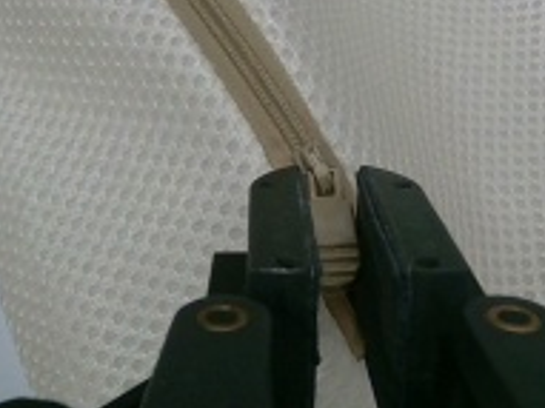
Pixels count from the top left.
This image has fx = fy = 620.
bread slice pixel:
no bread slice in view
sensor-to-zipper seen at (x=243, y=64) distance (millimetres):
119
